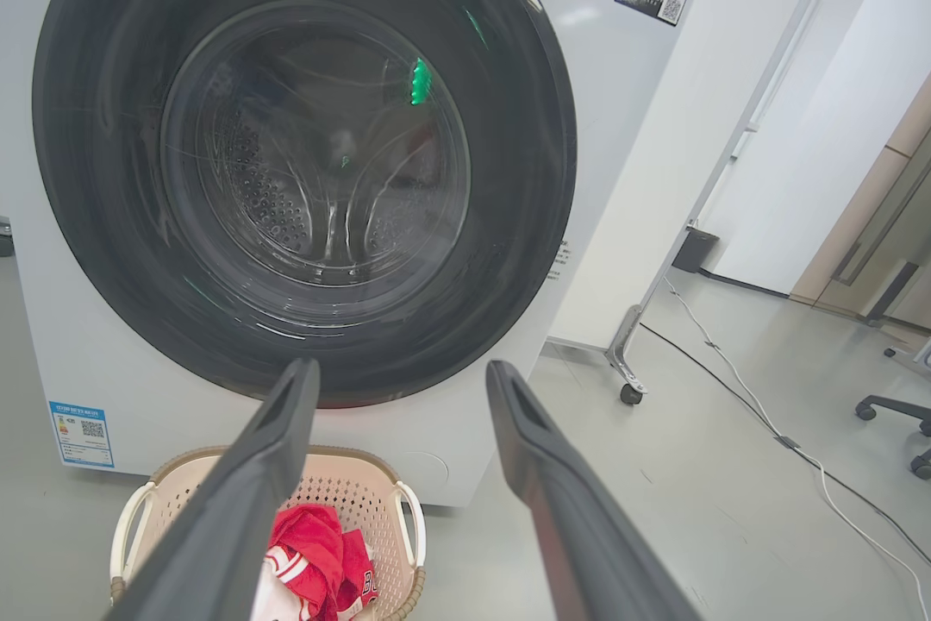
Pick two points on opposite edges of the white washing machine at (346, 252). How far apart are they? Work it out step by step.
Actual size: about 58.7 cm
Opposite edges: (17, 252), (583, 252)
Size in pixels = 583 - 17 = 566 px
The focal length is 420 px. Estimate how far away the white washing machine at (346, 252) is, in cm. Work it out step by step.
Distance from the camera = focal length * actual size / size in pixels = 420 * 58.7 / 566 = 43.6 cm
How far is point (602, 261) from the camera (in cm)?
107.3
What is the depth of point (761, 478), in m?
1.05
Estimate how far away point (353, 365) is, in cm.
46.4
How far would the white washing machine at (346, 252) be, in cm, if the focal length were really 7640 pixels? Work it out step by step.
Distance from the camera = focal length * actual size / size in pixels = 7640 * 58.7 / 566 = 792.3 cm
